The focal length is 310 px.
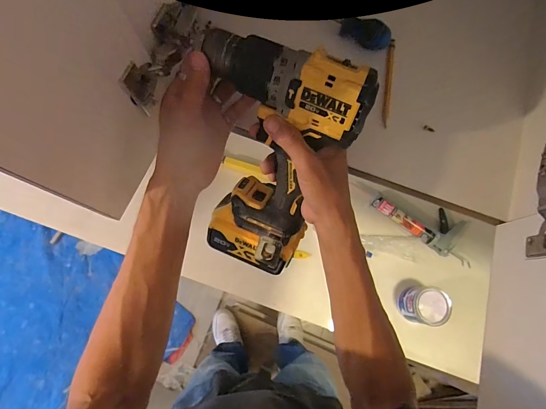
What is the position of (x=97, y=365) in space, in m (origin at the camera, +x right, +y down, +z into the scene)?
(-0.169, 0.157, 0.318)

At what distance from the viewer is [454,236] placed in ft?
3.158

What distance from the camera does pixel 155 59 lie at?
1.040 feet

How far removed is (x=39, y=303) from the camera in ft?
5.967

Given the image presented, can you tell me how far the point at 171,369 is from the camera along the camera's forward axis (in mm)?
1656

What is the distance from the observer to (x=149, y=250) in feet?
1.073

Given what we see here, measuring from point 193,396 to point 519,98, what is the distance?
0.698 m

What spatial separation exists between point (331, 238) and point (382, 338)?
0.431 ft

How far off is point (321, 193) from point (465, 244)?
2.967 feet

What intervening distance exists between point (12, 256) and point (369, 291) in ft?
7.071

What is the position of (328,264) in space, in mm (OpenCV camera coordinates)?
(64, 68, 348)

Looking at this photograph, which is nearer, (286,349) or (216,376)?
(216,376)

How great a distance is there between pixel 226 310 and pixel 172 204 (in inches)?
44.75

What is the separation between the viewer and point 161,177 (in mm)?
319

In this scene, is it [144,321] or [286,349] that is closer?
[144,321]

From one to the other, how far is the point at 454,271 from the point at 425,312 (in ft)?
0.796

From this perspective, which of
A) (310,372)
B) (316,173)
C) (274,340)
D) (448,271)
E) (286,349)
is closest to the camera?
(316,173)

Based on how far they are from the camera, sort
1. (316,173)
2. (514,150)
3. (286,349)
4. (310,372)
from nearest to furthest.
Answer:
1. (316,173)
2. (514,150)
3. (310,372)
4. (286,349)

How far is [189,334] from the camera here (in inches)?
68.65

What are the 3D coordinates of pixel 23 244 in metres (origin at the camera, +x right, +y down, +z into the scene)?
(-1.377, 0.223, 1.842)

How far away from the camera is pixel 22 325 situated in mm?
1785

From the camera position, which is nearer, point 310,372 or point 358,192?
point 310,372

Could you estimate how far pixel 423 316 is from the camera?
0.820m
